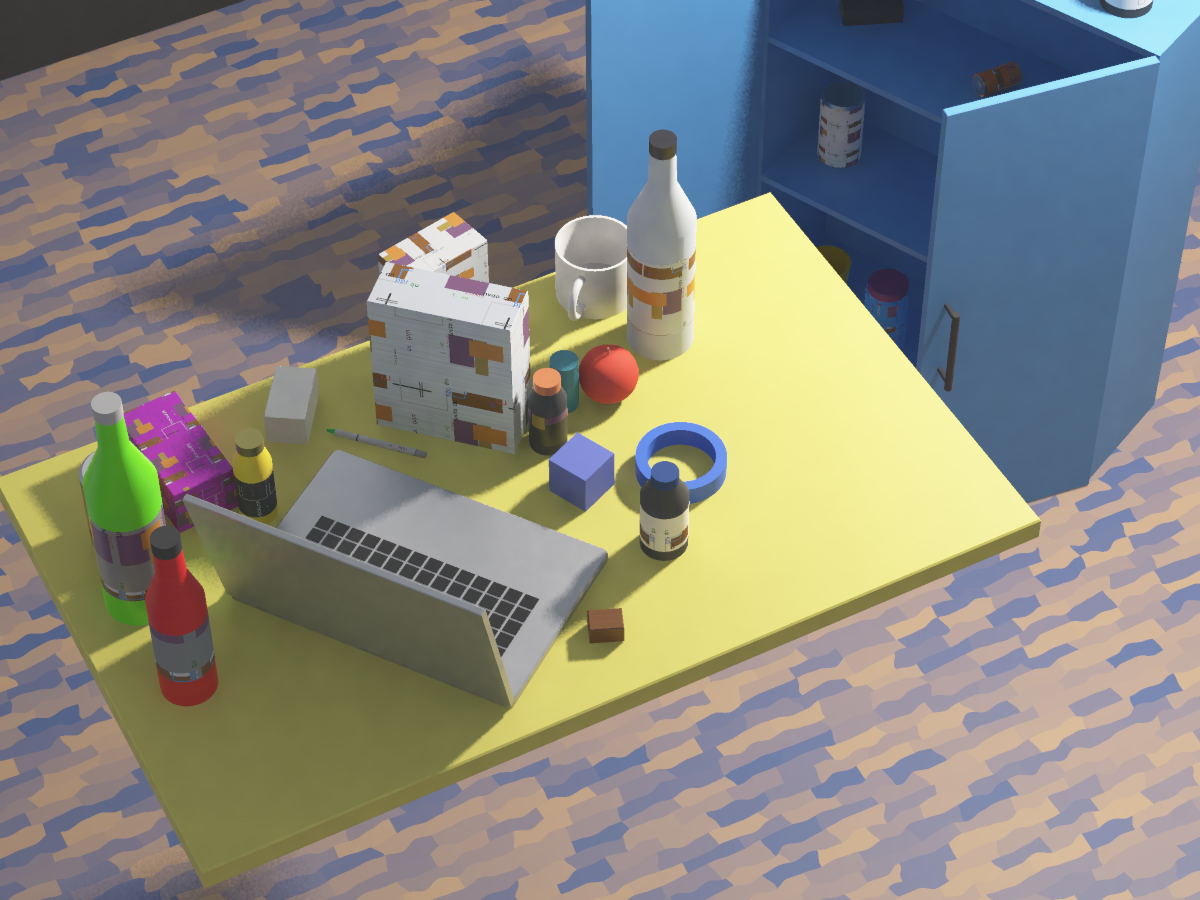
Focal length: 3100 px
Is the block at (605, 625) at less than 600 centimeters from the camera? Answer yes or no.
Yes.
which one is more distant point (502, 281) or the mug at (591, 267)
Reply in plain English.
Checking point (502, 281) against the mug at (591, 267), the farther from the camera turns out to be point (502, 281).
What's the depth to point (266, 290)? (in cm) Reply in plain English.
Point (266, 290) appears at a camera distance of 490 centimeters.
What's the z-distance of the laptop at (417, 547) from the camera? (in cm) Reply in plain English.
Measured from the camera, the laptop at (417, 547) is 331 centimeters away.
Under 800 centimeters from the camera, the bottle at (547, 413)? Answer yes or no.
Yes.
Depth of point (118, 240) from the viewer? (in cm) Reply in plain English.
In camera coordinates, point (118, 240) has a depth of 498 centimeters.
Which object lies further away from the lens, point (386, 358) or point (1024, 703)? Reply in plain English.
Of point (386, 358) and point (1024, 703), the more remote from the camera is point (1024, 703).
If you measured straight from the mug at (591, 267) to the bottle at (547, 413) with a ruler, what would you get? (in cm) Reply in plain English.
As the crow flies, the mug at (591, 267) to the bottle at (547, 413) is 30 centimeters.
